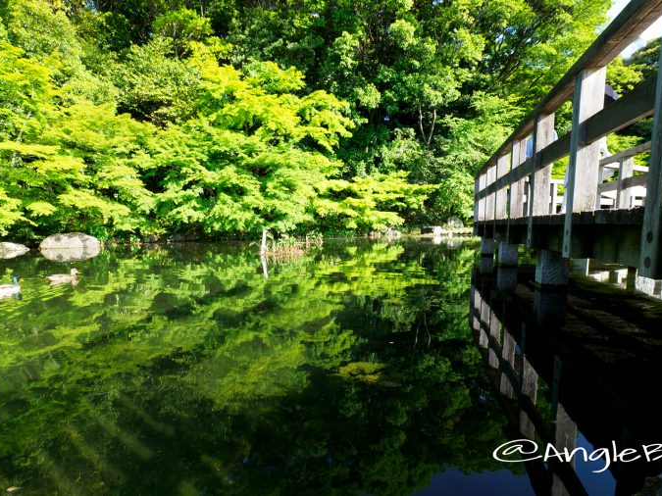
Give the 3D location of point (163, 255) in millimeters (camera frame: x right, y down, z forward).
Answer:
(-5824, 254, 12525)

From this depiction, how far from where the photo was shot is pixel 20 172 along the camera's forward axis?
43.0 ft

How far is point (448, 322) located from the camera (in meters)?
4.80

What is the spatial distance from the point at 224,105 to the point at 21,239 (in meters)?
10.5

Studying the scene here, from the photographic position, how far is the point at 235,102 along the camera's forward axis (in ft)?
52.5

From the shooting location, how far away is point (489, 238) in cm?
872

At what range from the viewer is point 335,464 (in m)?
2.11

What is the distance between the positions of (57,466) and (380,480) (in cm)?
179

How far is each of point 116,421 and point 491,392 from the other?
274 centimetres

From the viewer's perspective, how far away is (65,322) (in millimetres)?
4581

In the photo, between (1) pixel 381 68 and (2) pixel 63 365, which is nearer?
(2) pixel 63 365

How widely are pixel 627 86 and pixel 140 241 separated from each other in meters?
28.3

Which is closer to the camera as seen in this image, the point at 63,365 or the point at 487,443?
the point at 487,443

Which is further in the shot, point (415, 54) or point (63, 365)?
point (415, 54)

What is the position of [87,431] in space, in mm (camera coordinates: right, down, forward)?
(-1574, 1187, 2307)

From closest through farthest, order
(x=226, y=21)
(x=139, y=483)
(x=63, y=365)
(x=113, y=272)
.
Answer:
(x=139, y=483) < (x=63, y=365) < (x=113, y=272) < (x=226, y=21)

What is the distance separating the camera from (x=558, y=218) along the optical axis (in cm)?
399

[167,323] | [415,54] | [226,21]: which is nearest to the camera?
[167,323]

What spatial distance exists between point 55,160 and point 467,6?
20.6 meters

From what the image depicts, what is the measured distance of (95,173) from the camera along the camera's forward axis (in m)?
15.8

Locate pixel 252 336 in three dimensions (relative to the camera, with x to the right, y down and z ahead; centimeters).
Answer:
(-90, 101, 419)

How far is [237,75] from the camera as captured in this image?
16.5 metres

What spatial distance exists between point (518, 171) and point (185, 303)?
522 centimetres
